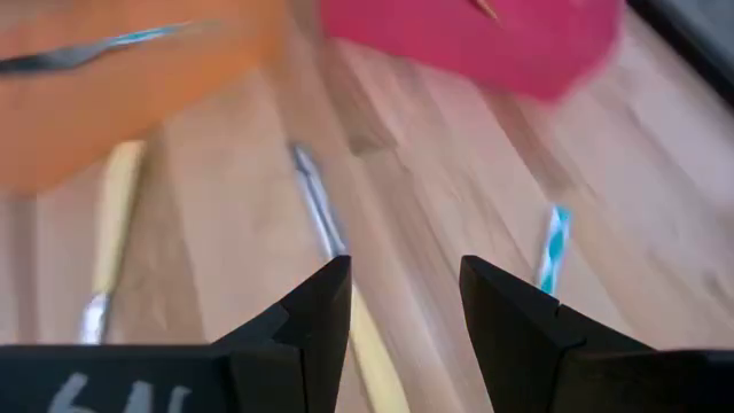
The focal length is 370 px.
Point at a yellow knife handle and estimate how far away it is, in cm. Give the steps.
Location: (126, 158)
Endpoints: (97, 294), (128, 141)
Size in pixels = √((128 − 97)² + (294 − 141)²) = 156 px
True size ≈ 10.8 cm
Distance from the camera = focal length × true size ÷ size in pixels = 370 × 10.8 ÷ 156 = 25.6 cm
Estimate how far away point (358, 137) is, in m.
0.303
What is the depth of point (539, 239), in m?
0.282
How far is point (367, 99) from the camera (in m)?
0.322
